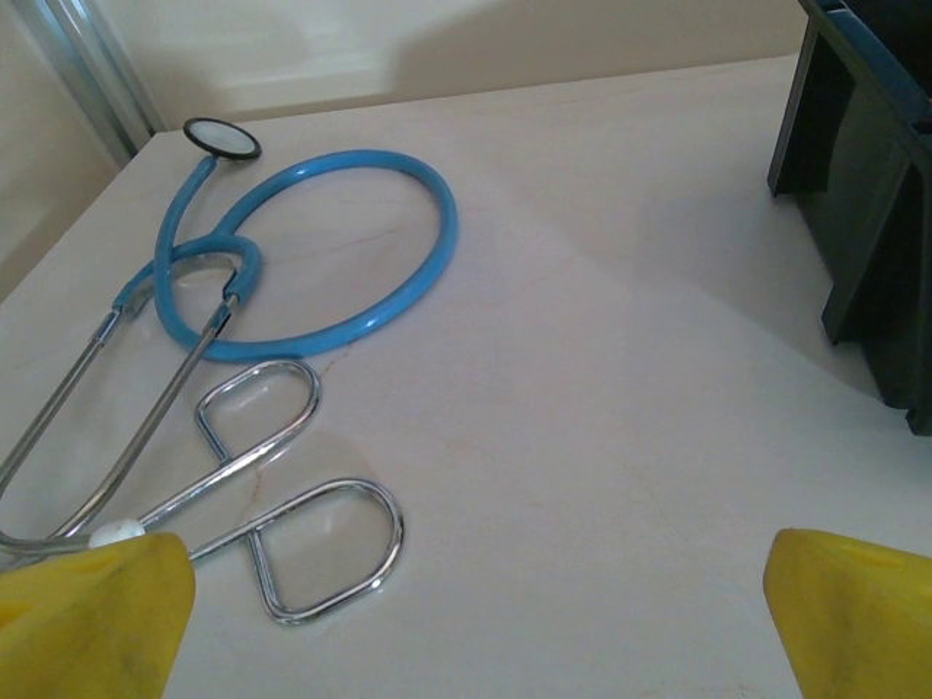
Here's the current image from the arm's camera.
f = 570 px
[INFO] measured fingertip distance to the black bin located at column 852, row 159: 199 mm.
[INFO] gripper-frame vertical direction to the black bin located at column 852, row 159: Up.
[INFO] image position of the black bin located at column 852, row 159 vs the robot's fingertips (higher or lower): Higher.
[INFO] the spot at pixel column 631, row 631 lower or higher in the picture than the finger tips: Lower.
